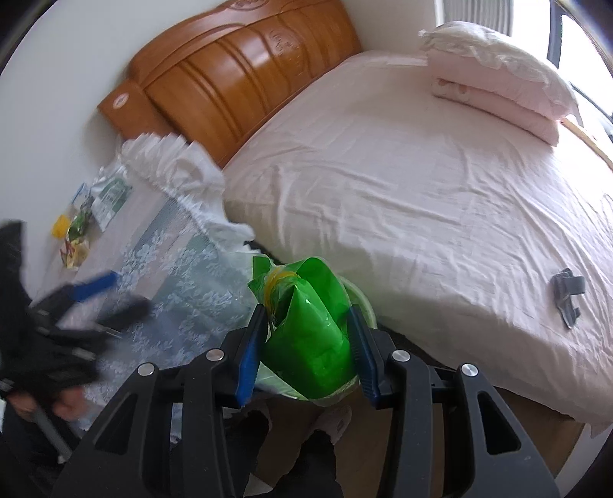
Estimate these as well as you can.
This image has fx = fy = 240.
1. What distance separates the surface at (x=385, y=72) from the camera?
[A] 89.5 centimetres
[B] 139.7 centimetres
[A] 89.5 centimetres
2. Which one's further back, the surface at (x=451, y=253) or the surface at (x=264, y=56)?
[A] the surface at (x=451, y=253)
[B] the surface at (x=264, y=56)
[B] the surface at (x=264, y=56)
3. Which is nearer to us in this shot, the surface at (x=260, y=156) or the surface at (x=203, y=421)?
[A] the surface at (x=203, y=421)
[B] the surface at (x=260, y=156)
[A] the surface at (x=203, y=421)
4. How far from the camera would you say the surface at (x=251, y=342) is?
[A] 19.2 centimetres
[B] 8.7 centimetres
[B] 8.7 centimetres
